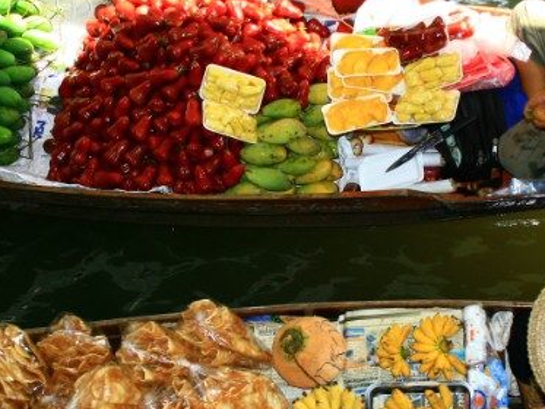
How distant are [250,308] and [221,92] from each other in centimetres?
123

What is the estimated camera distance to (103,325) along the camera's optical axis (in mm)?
5001

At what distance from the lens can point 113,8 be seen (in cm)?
584

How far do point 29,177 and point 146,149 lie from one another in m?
0.74

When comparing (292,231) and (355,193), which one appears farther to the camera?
(292,231)

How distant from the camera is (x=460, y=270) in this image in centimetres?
593

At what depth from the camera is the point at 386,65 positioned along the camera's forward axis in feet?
16.8

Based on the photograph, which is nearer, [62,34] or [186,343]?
[186,343]

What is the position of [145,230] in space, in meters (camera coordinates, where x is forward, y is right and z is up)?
(6.20, -0.84, -0.17)

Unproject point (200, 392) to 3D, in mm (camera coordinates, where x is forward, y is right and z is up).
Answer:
(4406, -333, -874)

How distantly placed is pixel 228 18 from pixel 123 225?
162 centimetres

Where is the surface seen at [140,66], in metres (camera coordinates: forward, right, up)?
(5.52, -0.78, 0.82)

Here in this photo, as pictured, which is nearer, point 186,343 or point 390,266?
point 186,343

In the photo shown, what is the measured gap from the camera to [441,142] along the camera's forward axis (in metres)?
5.13

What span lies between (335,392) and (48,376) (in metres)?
1.48

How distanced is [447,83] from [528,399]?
66.8 inches

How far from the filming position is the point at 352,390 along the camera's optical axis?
4630mm

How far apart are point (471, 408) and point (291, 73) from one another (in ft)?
7.00

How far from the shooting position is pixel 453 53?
16.6ft

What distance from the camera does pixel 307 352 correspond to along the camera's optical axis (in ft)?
14.9

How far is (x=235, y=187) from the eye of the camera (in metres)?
5.32
